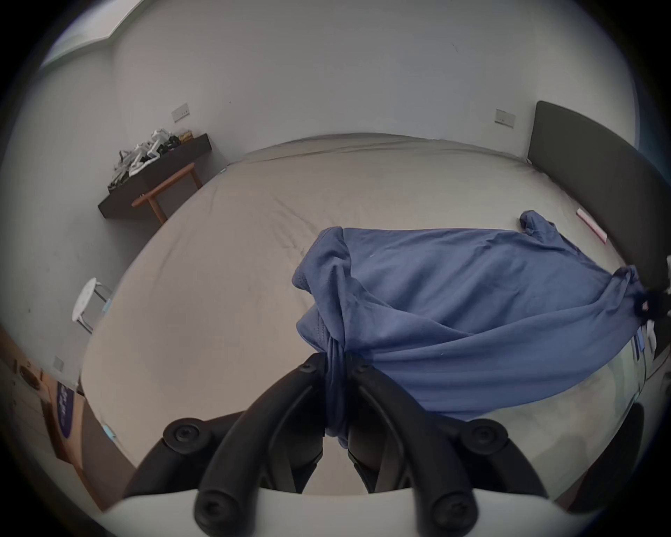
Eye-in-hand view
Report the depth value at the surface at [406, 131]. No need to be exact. About 38 in.
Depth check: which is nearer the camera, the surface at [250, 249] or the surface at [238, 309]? The surface at [238, 309], by the look of it.
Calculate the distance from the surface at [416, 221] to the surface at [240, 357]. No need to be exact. Somewhere around 16 in.
